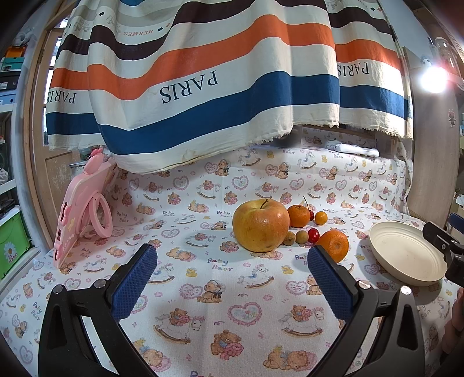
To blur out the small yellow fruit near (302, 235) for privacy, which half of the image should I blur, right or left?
Right.

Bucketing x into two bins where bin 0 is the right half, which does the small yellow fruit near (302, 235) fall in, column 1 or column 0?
Column 0.

